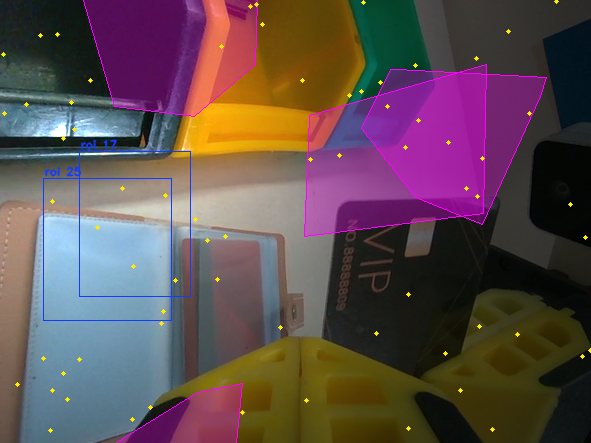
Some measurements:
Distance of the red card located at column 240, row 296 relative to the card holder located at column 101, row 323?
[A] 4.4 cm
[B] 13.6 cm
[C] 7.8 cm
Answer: C
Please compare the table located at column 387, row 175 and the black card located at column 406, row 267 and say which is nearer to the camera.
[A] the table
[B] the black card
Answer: B
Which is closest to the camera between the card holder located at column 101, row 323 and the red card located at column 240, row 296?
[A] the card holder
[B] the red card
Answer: A
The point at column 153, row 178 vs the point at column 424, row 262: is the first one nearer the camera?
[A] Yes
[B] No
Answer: B
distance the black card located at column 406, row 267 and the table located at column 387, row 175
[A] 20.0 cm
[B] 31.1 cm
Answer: B
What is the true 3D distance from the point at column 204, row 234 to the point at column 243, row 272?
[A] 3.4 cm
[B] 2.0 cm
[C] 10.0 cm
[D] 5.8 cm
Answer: A
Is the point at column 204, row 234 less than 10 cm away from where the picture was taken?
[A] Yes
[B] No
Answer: B
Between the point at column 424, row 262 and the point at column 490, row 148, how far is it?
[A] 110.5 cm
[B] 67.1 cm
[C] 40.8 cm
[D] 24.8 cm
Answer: B
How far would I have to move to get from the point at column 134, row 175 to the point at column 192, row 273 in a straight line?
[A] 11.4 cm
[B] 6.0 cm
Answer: B
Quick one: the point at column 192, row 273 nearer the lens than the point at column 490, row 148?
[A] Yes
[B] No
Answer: A
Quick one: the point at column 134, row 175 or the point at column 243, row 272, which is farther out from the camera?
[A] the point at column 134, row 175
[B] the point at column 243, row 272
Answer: B
